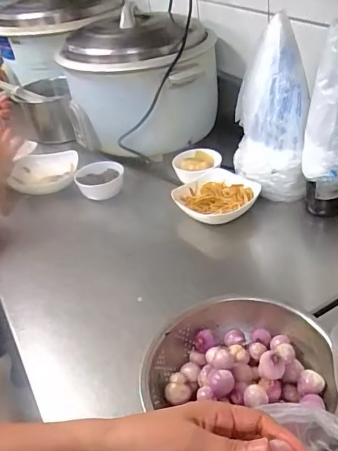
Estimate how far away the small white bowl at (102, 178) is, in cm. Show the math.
Edges: (73, 180), (123, 180)
Real size ≈ 11.2 cm
Apparent size = 123 - 73 = 50 px
Focal length ≈ 440 px
Depth = focal length · real size / apparent size = 440 · 11.2 / 50 = 98.6 cm
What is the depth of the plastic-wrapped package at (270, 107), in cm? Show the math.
Edges: (280, 11), (271, 201)
Real size ≈ 36.8 cm
Apparent size = √((280 - 271)² + (201 - 11)²) = 190 px
Depth = focal length · real size / apparent size = 440 · 36.8 / 190 = 85.2 cm
